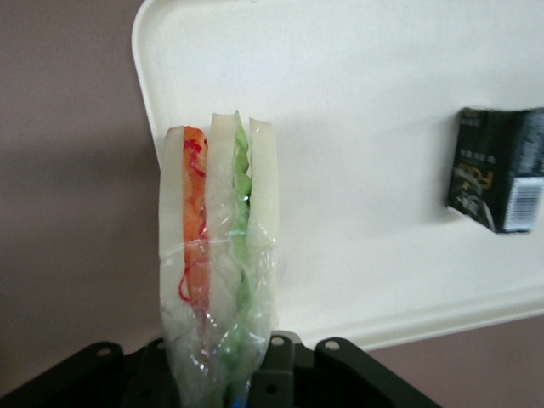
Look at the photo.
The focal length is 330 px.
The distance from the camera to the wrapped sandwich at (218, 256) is 11 cm.
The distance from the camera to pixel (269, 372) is 9 cm.
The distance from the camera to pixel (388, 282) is 26 cm.
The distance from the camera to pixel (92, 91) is 20 cm.
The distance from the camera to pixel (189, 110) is 21 cm.
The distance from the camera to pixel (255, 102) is 21 cm.
